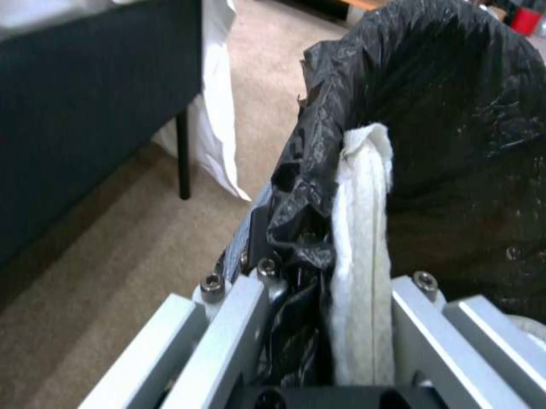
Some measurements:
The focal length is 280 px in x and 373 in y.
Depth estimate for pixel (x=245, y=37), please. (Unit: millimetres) The camera is 1306 mm from pixel (x=245, y=37).
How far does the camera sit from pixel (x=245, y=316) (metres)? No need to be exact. Somewhere near 0.08 m.
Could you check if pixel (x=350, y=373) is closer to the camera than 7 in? yes
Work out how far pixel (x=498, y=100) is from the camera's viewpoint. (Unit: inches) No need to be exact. It's 6 in away.
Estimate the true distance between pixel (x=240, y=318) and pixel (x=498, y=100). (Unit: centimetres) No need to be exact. I get 17 cm.
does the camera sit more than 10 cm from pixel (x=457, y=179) yes
